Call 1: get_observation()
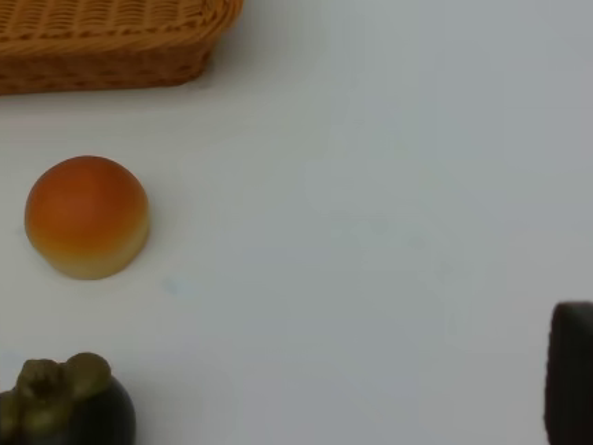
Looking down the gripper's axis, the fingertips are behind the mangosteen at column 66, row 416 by 17.6cm.
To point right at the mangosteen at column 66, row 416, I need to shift 7.6cm left and 16.1cm down.
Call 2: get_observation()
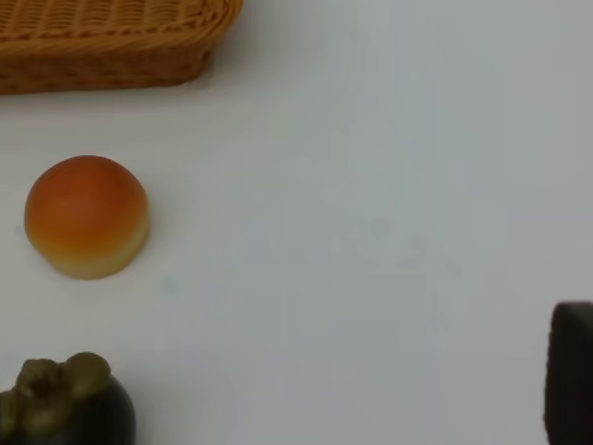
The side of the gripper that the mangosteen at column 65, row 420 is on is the left.
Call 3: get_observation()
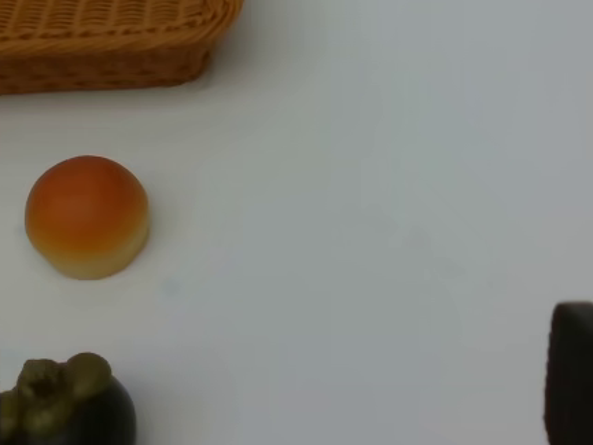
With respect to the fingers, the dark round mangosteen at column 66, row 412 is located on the left.
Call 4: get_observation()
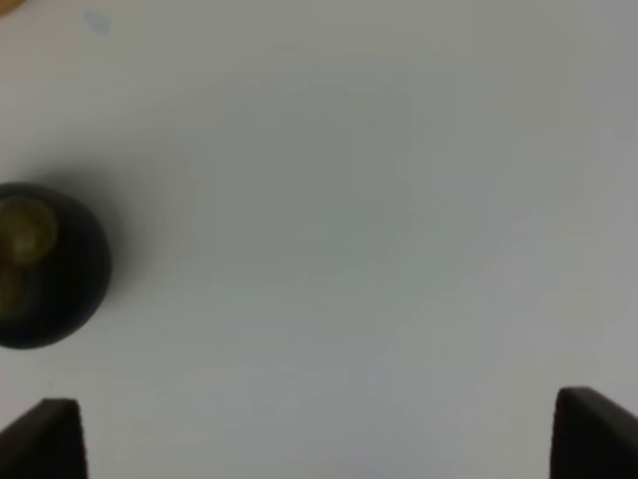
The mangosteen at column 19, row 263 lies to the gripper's left.
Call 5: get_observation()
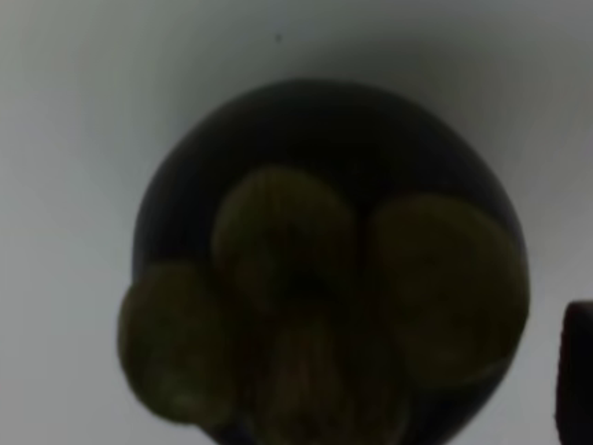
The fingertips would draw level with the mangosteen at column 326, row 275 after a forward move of 1.0cm.
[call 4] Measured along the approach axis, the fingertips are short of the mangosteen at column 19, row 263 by 12.0cm.
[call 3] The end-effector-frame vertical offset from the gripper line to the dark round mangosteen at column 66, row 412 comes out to 16.0cm down.
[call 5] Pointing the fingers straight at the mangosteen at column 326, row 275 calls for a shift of 0.8cm right and 0.7cm up.
